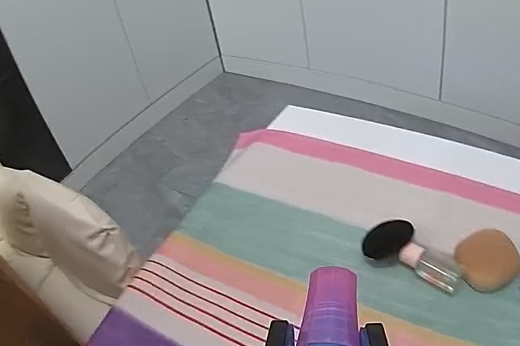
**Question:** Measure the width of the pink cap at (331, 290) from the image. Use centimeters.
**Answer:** 1.4

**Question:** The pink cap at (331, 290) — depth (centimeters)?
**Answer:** 12.3

